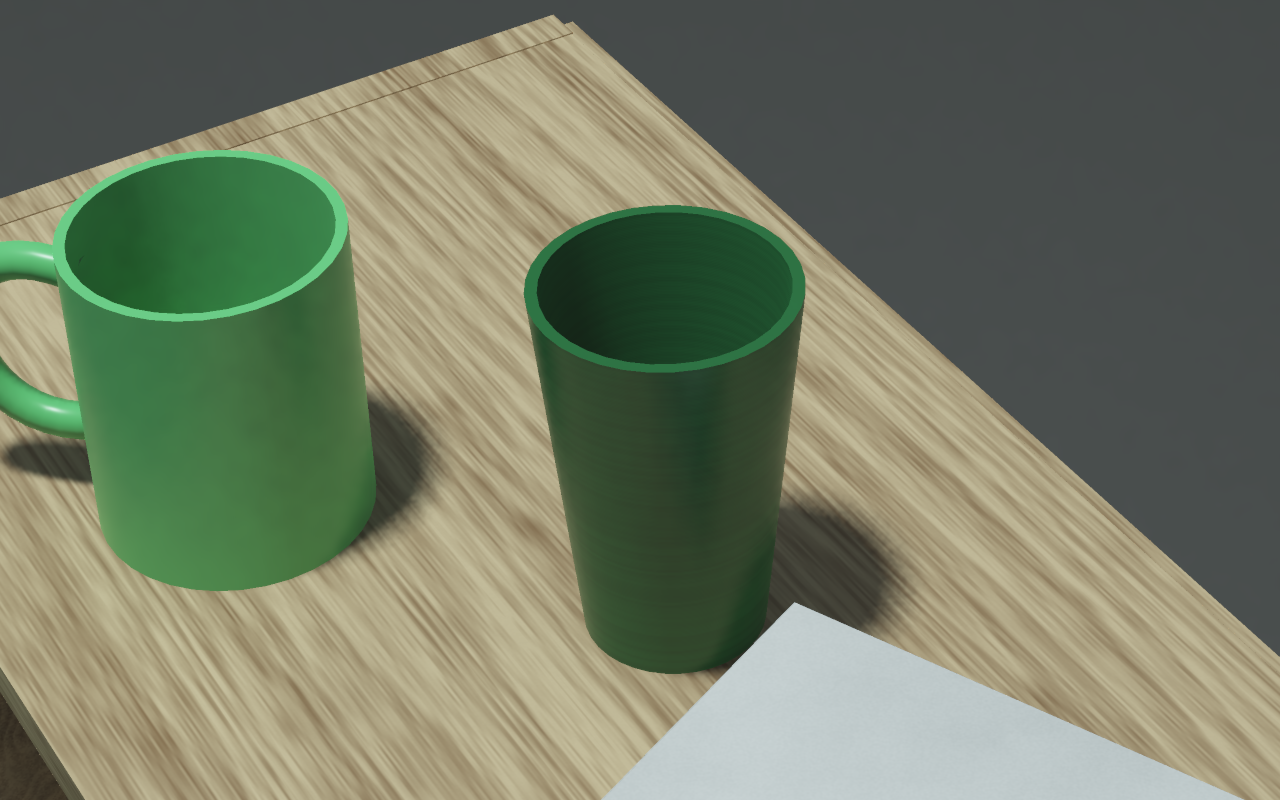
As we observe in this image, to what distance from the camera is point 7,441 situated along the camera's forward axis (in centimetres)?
86.9

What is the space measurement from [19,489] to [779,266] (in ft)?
0.74

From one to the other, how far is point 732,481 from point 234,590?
14.5cm

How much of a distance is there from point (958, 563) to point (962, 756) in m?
0.14

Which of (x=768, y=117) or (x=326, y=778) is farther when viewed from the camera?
(x=768, y=117)

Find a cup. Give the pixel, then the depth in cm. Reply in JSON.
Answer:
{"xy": [669, 432], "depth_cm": 73.2}

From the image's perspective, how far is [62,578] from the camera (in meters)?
0.82

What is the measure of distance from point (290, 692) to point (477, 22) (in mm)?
2735

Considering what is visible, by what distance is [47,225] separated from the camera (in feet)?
3.11

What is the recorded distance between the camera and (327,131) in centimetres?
98.2

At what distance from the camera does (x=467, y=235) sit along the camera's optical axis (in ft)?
3.07

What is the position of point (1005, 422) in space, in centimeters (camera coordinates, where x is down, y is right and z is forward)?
(0.6, 9.7, 86.2)

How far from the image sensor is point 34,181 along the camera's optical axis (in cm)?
326.7

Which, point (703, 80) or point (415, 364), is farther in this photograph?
point (703, 80)

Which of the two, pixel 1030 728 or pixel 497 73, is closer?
pixel 1030 728

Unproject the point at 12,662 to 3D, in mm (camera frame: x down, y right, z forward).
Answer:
(65, -155, 800)

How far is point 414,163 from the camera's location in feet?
3.17

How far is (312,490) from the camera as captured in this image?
2.657 ft
